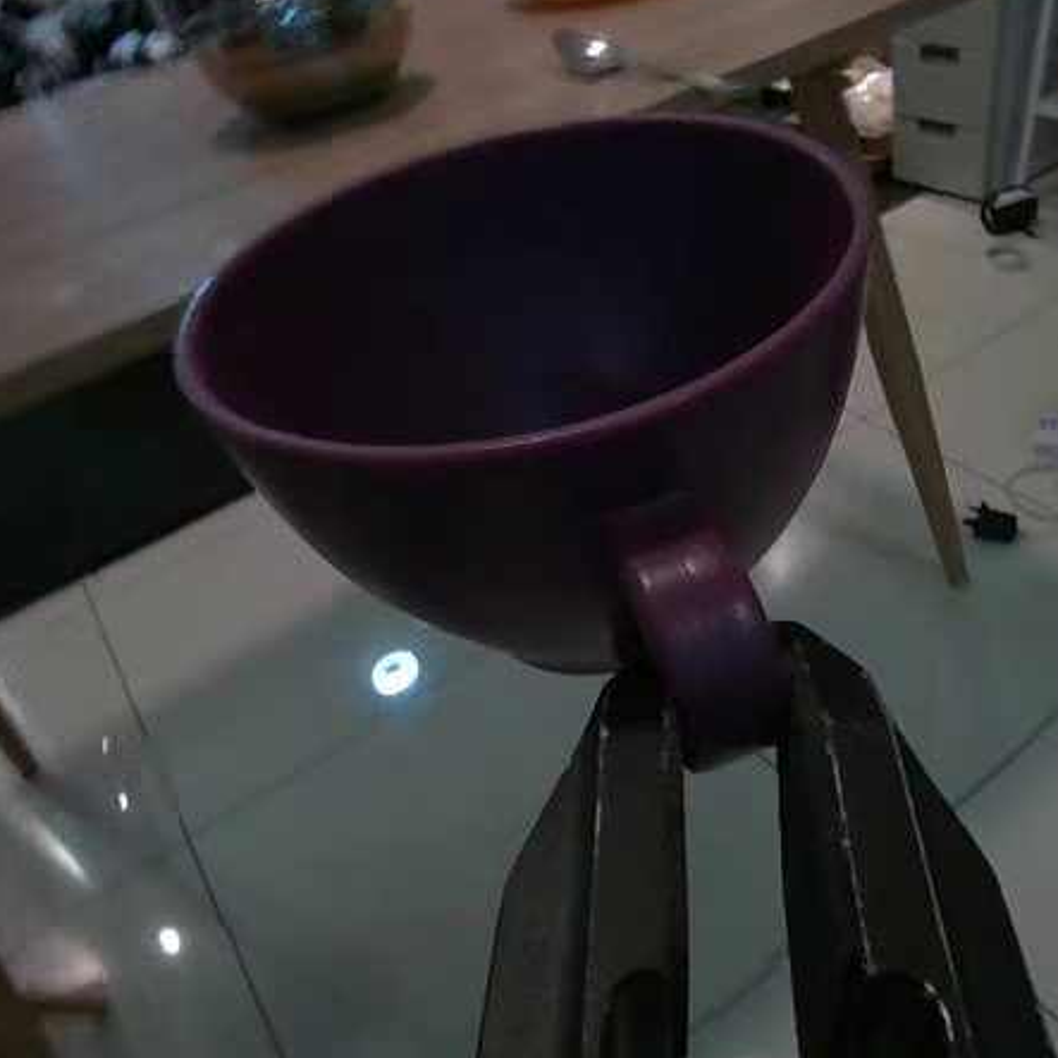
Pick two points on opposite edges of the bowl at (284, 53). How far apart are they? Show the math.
Physical size ≈ 14.0 cm
Edge pixels: (205, 76), (409, 17)
Size in the image = sqrt((409 - 205)^2 + (76 - 17)^2) = 212 px
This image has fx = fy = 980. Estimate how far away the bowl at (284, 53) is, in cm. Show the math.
Depth = focal length * physical size / size in the image = 980 * 14.0 / 212 = 64.7 cm
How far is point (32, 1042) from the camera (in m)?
0.636
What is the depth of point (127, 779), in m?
1.117
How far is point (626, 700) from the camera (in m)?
0.090
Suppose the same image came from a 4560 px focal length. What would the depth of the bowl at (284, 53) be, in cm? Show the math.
Depth = focal length * physical size / size in the image = 4560 * 14.0 / 212 = 301.1 cm
